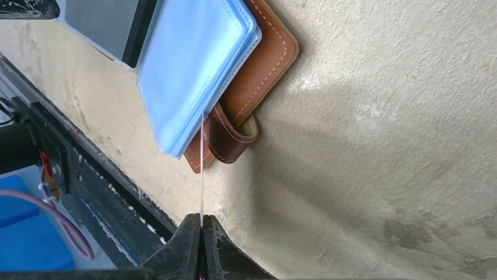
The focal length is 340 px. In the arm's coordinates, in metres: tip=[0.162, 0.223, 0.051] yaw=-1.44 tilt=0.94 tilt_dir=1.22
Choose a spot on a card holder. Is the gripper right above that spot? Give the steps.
Card holder: at (206, 33)
Going straight down, the gripper lands at: (272, 190)
Error right in the picture ≈ -0.025 m
Error up in the picture ≈ 0.075 m
Picture right, in the arm's axes = (cos(yaw), sin(yaw)) = (cos(-1.44), sin(-1.44)) = (0.130, -0.991)
Picture up, in the arm's axes = (-sin(yaw), cos(yaw)) = (0.991, 0.130)
Move = error right × picture right + error up × picture up = -0.025 × (0.130, -0.991) + 0.075 × (0.991, 0.130) = (0.071, 0.035) m
Target = tip + move = (0.162, 0.223) + (0.071, 0.035) = (0.233, 0.258) m
Distance to move = √(0.071² + 0.035²) = 0.079 m
Lined up (within 0.02 m)? 0.079 ≥ 0.02, so no
